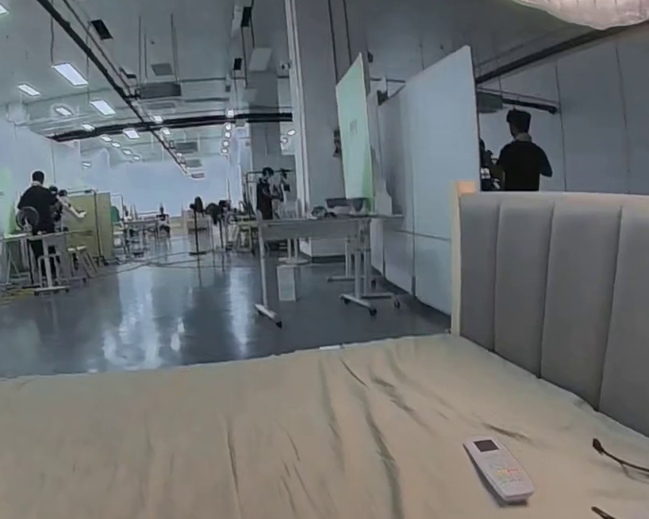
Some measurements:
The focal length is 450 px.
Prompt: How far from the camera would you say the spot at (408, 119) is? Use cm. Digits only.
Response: 356.5

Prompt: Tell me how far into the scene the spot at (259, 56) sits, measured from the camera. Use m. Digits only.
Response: 6.896

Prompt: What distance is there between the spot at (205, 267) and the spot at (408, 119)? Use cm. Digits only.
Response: 358.4

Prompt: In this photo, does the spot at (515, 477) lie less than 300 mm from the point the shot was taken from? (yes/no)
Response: no

